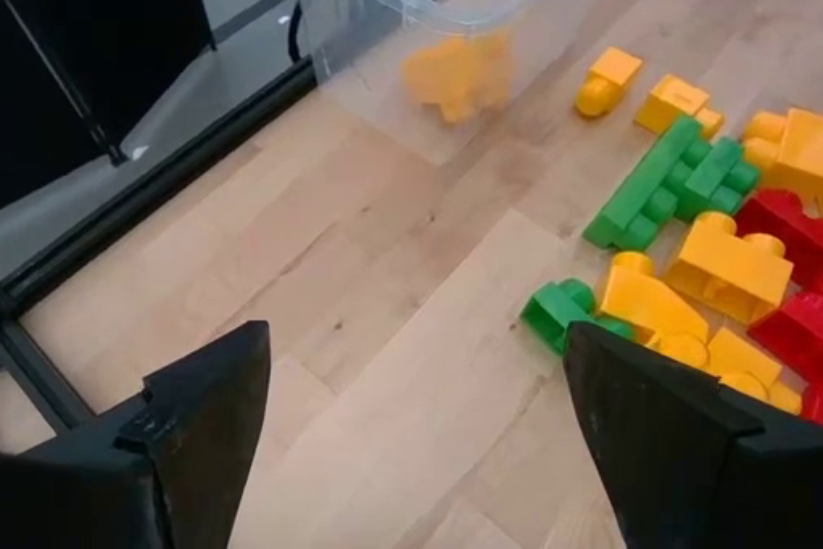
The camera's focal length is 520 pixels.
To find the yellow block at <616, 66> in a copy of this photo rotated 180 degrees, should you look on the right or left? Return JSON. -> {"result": "left"}
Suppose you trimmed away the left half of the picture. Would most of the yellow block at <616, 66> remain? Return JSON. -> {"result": "yes"}
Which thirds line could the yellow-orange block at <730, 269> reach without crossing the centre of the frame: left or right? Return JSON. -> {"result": "right"}
